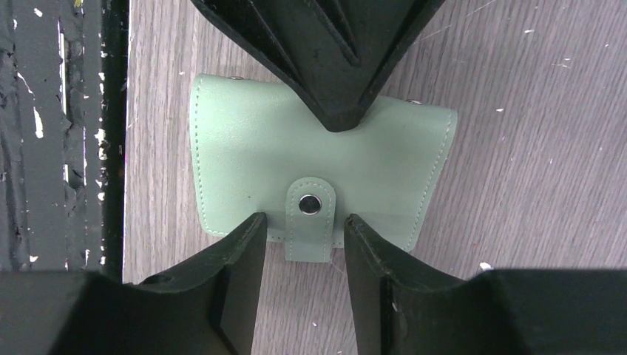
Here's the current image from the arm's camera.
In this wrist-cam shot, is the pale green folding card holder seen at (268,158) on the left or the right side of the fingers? left
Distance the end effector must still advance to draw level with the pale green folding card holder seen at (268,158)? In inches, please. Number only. 0.4
